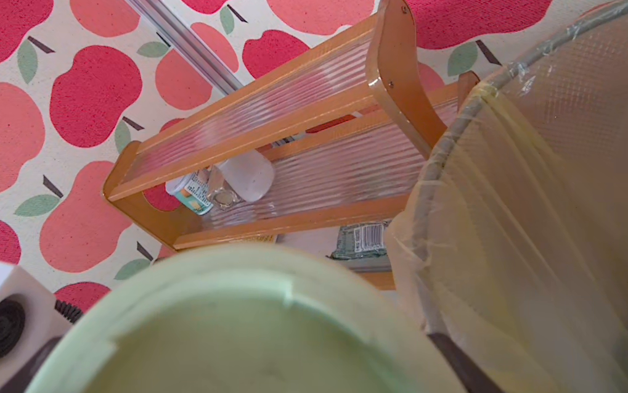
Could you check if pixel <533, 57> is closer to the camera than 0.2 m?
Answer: no
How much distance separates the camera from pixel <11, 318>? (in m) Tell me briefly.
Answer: About 0.12 m.
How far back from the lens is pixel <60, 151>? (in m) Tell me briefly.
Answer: Approximately 0.65 m.
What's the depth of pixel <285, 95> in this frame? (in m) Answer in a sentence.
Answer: Its depth is about 0.40 m.
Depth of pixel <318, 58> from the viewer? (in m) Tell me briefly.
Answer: 0.39 m or so.
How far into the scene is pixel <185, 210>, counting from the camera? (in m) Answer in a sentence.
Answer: The camera is 0.70 m from pixel <185, 210>.
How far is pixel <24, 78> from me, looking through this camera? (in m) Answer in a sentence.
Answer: The depth is 0.60 m.
